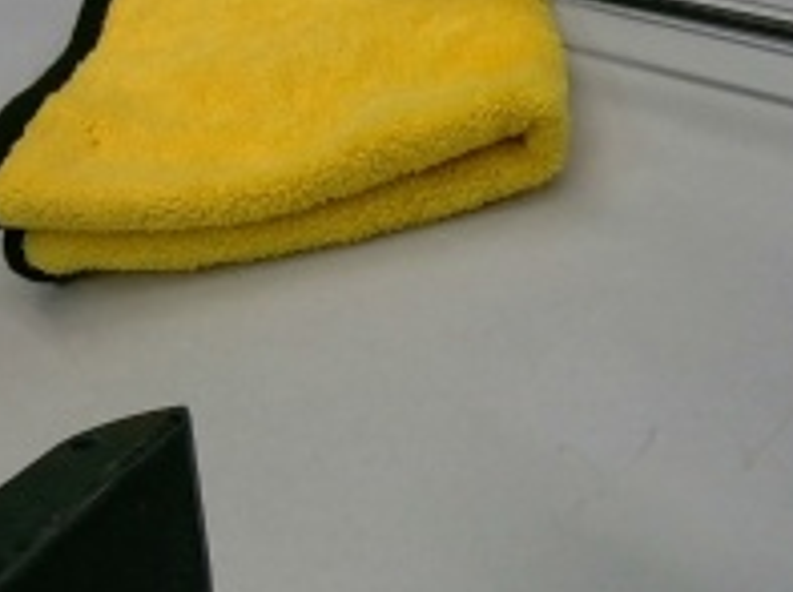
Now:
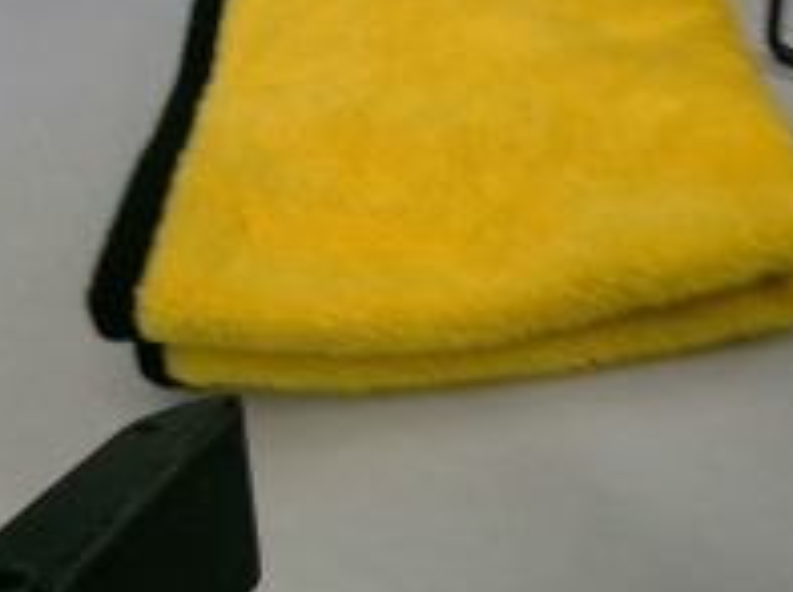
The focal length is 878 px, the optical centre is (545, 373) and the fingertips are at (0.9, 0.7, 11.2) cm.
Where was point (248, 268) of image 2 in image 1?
[89, 170]
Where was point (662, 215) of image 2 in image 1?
[424, 98]
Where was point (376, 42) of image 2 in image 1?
[233, 8]
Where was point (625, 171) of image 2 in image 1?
[412, 76]
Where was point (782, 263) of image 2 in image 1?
[512, 120]
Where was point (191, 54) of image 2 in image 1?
[79, 31]
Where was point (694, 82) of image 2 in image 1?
[481, 5]
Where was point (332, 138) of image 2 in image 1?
[183, 81]
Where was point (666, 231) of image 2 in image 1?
[421, 106]
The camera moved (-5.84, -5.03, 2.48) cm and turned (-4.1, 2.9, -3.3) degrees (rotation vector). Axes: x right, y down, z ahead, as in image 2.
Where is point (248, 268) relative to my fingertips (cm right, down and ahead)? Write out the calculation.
Match in image 1: (89, 170)
Lens distortion: small
Corrected for the turn = (89, 170) rotated by (4.1, -2.9, 3.3) degrees = (36, 67)
Shift in x = 36 − 248 = -212 px
Pixels from centre = 36 − 545 = -509 px
Depth = (focal length × move right − pixels from centre × move ahead) / shift = (878 × (-5.84) − (-509) × 2.48) / (-212) = (-5127.52 − (-1262.32)) / (-212) = -3865.2 / (-212) = 18.2 cm
Right of the camera = (x − centre x) × depth / focal length = (248 − 545) × 18.2 / 878 = -6.2 cm
Down from the camera = (y − centre y) × depth / focal length = (268 − 373) × 18.2 / 878 = -2.2 cm
Offset = (right, down, depth) − fingertips = (-6.2, -2.2, 18.2) − (0.9, 0.7, 11.2) = (-7.1, -2.9, 7.0) cm
Between the fingers? no
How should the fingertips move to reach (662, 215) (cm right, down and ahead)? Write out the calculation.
Match in image 1: (424, 98)
Lens distortion: small
Corrected for the turn = (424, 98) rotated by (4.1, -2.9, 3.3) degrees = (393, 17)
Shift in x = 393 − 662 = -269 px
Pixels from centre = 393 − 545 = -152 px
Depth = (focal length × move right − pixels from centre × move ahead) / shift = (878 × (-5.84) − (-152) × 2.48) / (-269) = (-5127.52 − (-376.96)) / (-269) = -4750.56 / (-269) = 17.7 cm
Right of the camera = (x − centre x) × depth / focal length = (662 − 545) × 17.7 / 878 = 2.4 cm
Down from the camera = (y − centre y) × depth / focal length = (215 − 373) × 17.7 / 878 = -3.2 cm
Offset = (right, down, depth) − fingertips = (2.4, -3.2, 17.7) − (0.9, 0.7, 11.2) = (1.5, -3.9, 6.5) cm
Between the fingers? no
